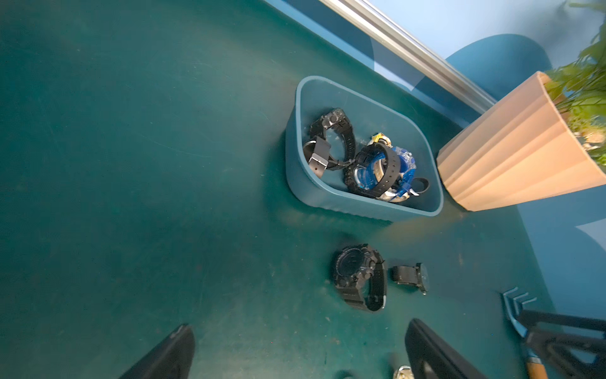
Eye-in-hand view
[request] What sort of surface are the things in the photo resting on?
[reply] They are resting on a smooth, dark green surface.
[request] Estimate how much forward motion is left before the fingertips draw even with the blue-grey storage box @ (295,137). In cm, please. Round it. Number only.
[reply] 17
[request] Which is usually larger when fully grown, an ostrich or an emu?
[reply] An ostrich is usually larger than an emu.
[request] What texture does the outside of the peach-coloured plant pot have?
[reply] Ridges running up its sides
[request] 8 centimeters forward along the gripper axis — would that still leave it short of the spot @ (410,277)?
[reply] yes
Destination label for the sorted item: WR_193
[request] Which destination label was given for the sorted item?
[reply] WR_193
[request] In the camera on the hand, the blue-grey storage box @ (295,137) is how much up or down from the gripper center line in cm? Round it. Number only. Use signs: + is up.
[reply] +4
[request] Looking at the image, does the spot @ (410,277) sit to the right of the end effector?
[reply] yes
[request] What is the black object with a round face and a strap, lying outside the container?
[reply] A wristwatch
